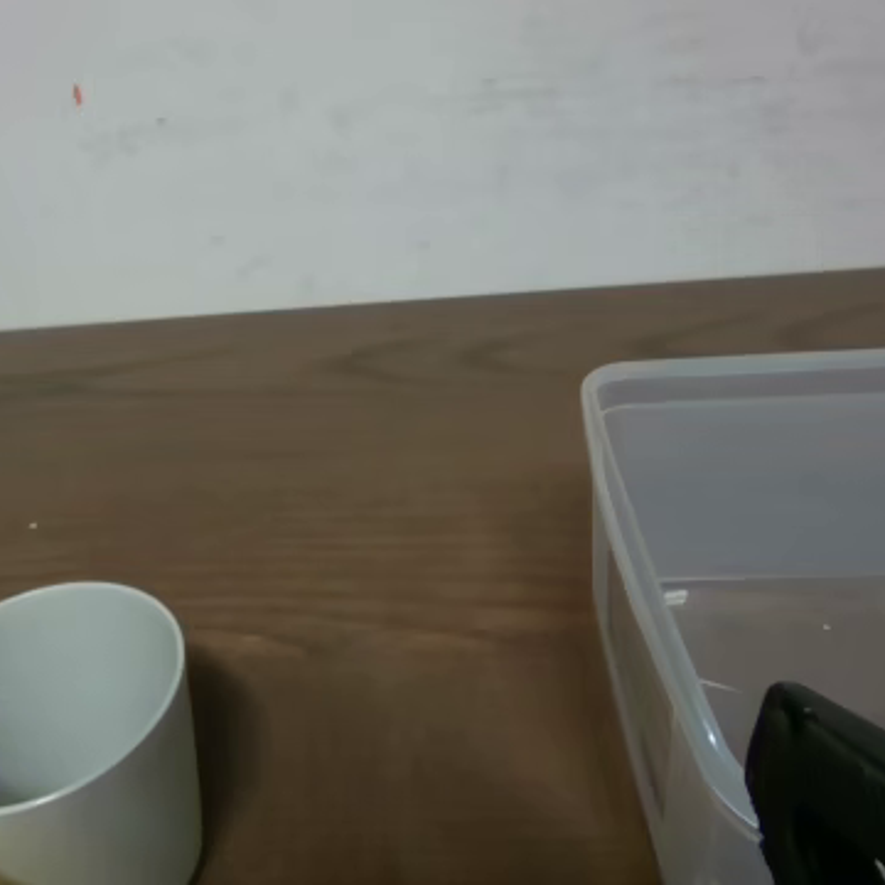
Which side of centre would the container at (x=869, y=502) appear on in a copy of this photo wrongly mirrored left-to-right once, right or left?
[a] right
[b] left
b

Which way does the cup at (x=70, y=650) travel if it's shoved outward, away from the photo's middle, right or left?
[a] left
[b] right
a

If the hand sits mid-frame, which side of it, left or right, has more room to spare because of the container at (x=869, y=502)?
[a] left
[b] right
a

